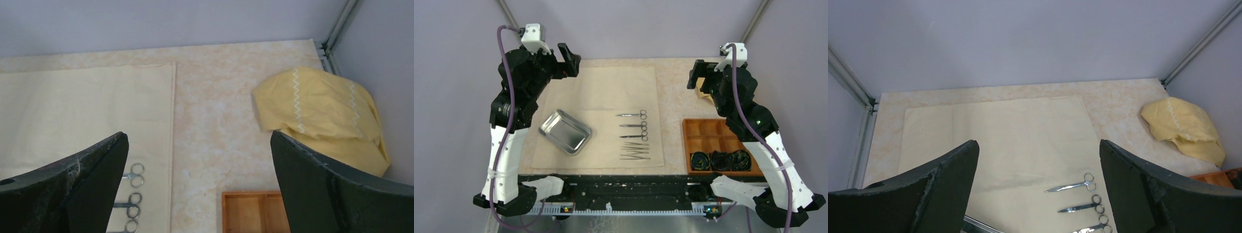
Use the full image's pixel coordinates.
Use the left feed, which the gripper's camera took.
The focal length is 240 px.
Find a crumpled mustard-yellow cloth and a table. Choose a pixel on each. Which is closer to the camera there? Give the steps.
Crumpled mustard-yellow cloth: pixel (319, 111), depth ≈ 53.2 cm
Table: pixel (214, 106), depth ≈ 63.5 cm
Comparison: 53.2 < 63.5
Answer: crumpled mustard-yellow cloth
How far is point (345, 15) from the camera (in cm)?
64.1
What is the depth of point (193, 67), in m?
0.707
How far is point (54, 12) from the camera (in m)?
0.637
